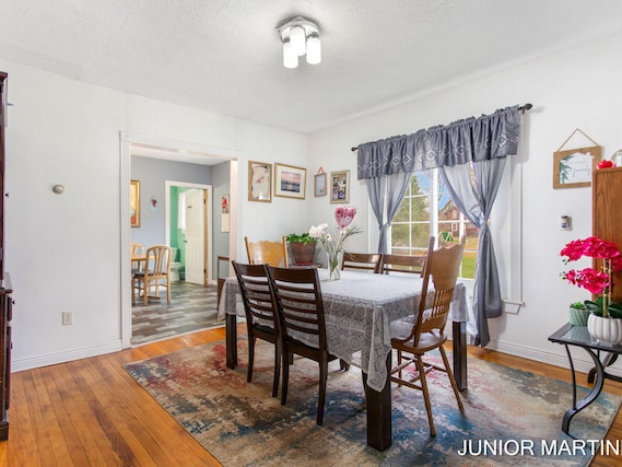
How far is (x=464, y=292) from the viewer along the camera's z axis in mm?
2362

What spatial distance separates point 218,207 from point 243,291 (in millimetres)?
4626

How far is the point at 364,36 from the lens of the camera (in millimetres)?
2443

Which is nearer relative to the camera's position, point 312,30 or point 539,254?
point 312,30

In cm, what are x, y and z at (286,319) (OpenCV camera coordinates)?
(-15, 54, 214)

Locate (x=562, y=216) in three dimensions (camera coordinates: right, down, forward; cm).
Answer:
(198, -14, 267)

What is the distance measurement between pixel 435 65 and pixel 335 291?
2141 mm

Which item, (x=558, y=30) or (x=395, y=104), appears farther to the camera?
(x=395, y=104)

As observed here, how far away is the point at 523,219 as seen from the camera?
2894 millimetres

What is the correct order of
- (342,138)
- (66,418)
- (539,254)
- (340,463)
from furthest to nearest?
(342,138)
(539,254)
(66,418)
(340,463)

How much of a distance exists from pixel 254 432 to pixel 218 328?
7.18 ft

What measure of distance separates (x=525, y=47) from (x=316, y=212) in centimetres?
296

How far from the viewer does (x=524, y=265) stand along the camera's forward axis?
289 centimetres

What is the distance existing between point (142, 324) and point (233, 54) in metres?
3.16

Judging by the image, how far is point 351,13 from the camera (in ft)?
7.14

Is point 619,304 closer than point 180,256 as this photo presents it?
Yes

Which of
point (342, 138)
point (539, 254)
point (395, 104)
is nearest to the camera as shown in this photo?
point (539, 254)

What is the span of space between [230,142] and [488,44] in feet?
9.28

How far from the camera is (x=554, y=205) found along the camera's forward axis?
2.72 m

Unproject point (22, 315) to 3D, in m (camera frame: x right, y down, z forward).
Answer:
(-2.35, 0.67, 2.85)

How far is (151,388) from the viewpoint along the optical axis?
2.43m

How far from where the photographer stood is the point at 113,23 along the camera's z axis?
2.29 meters

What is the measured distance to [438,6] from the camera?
2.11 meters
